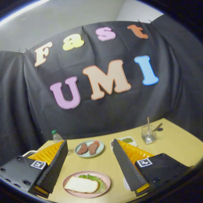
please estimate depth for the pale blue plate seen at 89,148 Somewhere near 0.529m.
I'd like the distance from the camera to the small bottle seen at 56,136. Around 0.469m.
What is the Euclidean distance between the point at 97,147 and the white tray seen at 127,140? They're about 0.205m apart.
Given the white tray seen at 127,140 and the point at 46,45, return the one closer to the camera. Closer: the white tray seen at 127,140
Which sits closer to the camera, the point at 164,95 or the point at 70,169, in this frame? Looks like the point at 70,169.
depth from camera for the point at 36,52 Around 0.766m.
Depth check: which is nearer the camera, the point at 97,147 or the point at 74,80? The point at 97,147 is in front.
